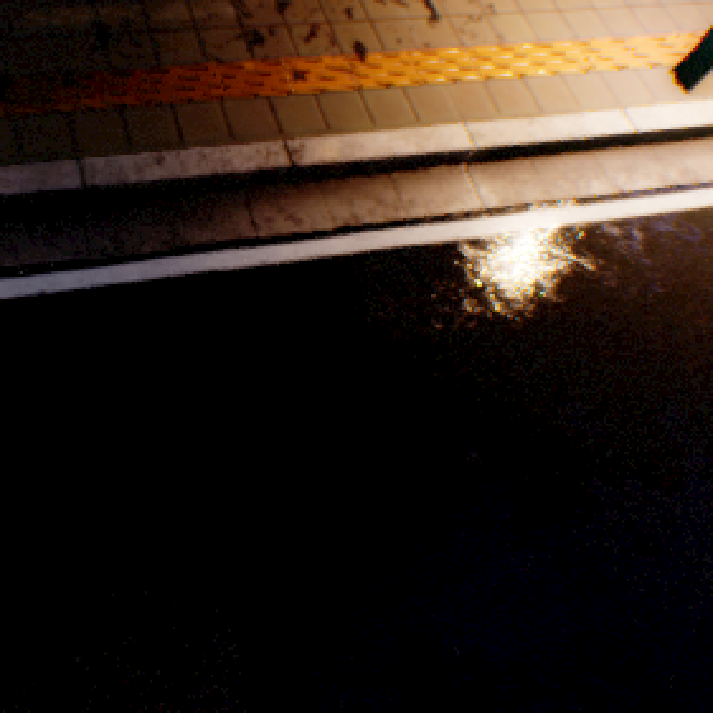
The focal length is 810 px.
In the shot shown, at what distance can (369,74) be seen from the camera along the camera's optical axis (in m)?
5.81

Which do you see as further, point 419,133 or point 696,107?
point 696,107

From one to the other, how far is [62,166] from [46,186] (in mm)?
183

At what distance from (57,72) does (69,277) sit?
147cm

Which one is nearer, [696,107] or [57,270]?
[57,270]

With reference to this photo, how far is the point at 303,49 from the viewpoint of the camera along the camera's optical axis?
5731 millimetres

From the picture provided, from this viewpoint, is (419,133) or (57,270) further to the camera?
(419,133)

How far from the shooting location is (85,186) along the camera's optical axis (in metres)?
4.64

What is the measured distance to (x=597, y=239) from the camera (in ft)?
20.2

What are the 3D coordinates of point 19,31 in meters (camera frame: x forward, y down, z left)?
(4.94, -2.21, 2.27)

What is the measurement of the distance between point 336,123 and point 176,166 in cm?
123

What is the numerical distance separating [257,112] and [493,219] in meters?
1.81

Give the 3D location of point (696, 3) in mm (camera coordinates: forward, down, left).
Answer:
(7452, -3098, -2854)

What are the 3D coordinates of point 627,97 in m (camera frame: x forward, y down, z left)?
(6.60, -2.03, -2.01)

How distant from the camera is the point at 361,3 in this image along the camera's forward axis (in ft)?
20.1

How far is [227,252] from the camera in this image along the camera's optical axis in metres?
5.05

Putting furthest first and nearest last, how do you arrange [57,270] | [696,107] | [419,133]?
1. [696,107]
2. [419,133]
3. [57,270]

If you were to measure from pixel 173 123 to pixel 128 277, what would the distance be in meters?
1.13

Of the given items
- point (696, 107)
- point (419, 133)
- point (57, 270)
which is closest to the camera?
point (57, 270)

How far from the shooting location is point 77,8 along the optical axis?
17.0ft

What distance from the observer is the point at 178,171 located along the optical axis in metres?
4.92

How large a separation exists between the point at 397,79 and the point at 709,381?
285cm

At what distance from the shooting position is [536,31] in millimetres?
6629
